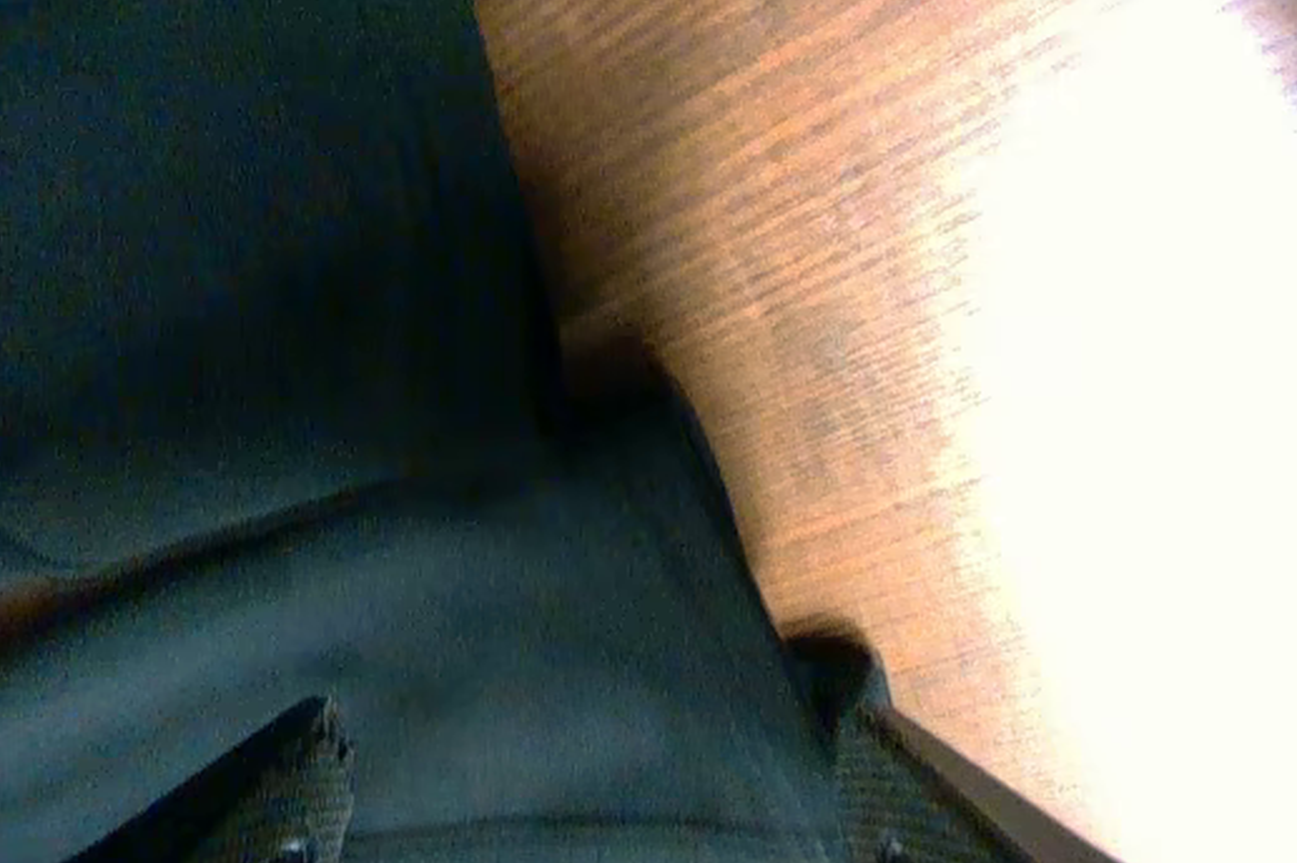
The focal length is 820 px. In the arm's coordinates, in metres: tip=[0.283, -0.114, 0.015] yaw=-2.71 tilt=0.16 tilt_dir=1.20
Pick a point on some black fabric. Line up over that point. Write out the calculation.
Black fabric: pixel (166, 292)
Where the gripper would land: (611, 612)
Gap right in the picture ≈ -0.053 m
Gap up in the picture ≈ 0.044 m
Picture right, in the arm's axes = (cos(yaw), sin(yaw)) = (cos(-2.71), sin(-2.71)) = (-0.908, -0.418)
Picture up, in the arm's axes = (-sin(yaw), cos(yaw)) = (0.418, -0.908)
Move = gap right · picture right + gap up · picture up = -0.053 · (-0.908, -0.418) + 0.044 · (0.418, -0.908) = (0.067, -0.018) m
Target = tip + move = (0.283, -0.114) + (0.067, -0.018) = (0.350, -0.132) m
Distance to move = √(0.067² + (-0.018)²) = 0.069 m
Lined up to begin with (within 0.02 m)? 0.069 ≥ 0.02, so no
